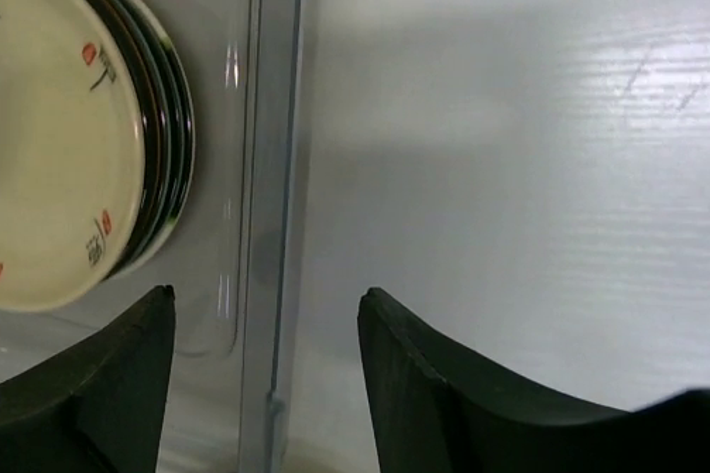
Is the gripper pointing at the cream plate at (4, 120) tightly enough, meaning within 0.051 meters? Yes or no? no
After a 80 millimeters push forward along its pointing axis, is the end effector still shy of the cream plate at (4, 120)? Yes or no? yes
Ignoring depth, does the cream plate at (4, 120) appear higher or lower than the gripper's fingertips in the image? higher
